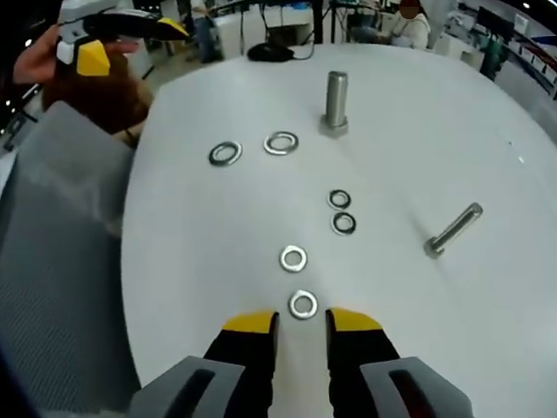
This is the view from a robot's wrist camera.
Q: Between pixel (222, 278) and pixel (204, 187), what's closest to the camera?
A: pixel (222, 278)
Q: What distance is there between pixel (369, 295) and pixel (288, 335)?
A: 5.8 cm
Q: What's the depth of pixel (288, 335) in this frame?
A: 11.6 cm
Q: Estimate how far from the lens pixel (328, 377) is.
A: 9.7 cm
